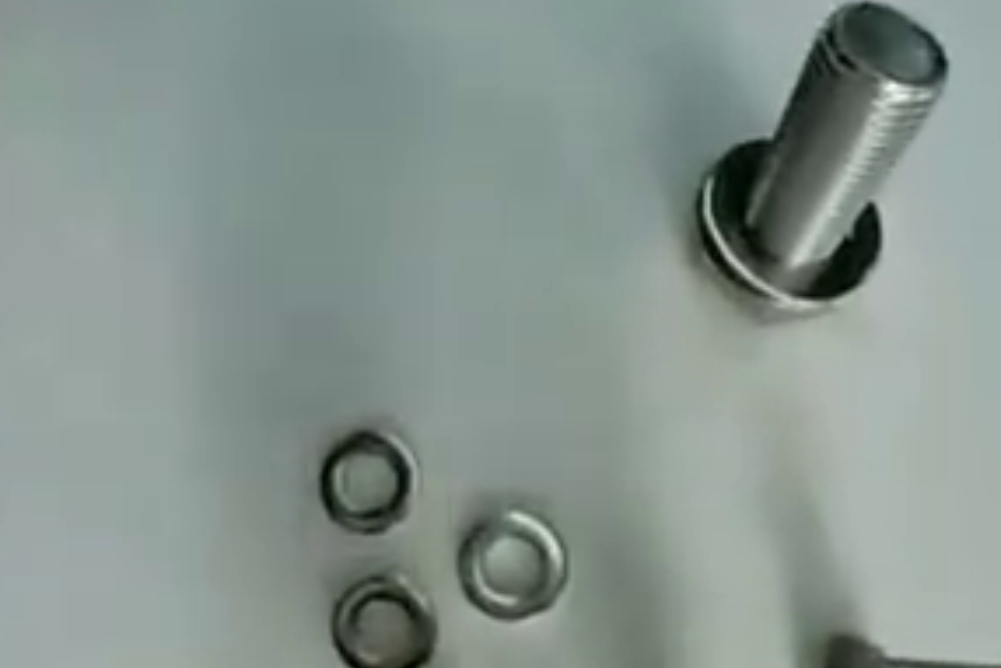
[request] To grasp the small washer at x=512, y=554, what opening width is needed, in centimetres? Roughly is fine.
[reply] ~2 cm.
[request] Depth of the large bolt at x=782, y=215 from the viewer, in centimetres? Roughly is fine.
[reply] ~12 cm.
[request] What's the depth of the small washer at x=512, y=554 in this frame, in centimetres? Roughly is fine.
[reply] ~13 cm.
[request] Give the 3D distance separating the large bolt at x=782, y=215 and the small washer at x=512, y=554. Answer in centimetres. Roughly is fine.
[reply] ~8 cm.
